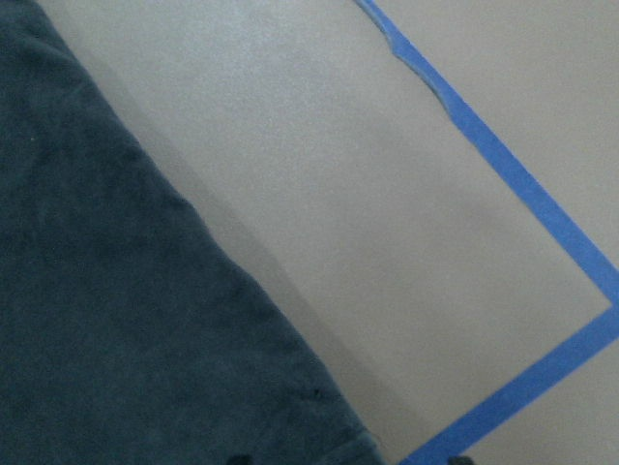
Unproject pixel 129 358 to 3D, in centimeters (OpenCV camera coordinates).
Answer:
(-7.6, 5.3, 18.6)

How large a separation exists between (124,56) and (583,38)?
0.700 feet

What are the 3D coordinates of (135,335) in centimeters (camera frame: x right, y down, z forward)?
(-7.4, 4.4, 18.8)

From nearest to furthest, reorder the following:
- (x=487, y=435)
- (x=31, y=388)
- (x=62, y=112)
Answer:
(x=487, y=435) < (x=31, y=388) < (x=62, y=112)

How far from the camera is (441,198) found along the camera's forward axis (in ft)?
0.61

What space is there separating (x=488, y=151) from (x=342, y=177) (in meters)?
0.06

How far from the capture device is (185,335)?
0.606ft

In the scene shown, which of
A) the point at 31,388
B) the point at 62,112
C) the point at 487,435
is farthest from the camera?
the point at 62,112

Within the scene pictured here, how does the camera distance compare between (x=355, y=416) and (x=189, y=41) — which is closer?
(x=355, y=416)

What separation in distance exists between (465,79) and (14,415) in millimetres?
240

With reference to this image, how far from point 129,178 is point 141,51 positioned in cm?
7.0

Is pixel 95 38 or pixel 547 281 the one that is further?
pixel 95 38

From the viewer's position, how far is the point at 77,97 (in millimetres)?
211

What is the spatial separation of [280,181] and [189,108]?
58 mm

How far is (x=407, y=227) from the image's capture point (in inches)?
7.32

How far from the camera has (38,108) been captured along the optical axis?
213mm

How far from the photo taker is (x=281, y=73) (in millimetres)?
209

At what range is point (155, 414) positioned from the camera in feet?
0.59

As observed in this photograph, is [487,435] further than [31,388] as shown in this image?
No

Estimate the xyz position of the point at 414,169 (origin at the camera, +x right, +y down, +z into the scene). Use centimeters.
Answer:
(4.4, -2.6, 19.1)

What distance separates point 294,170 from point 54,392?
0.14 metres

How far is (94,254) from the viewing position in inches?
7.80

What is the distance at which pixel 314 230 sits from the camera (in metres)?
0.19
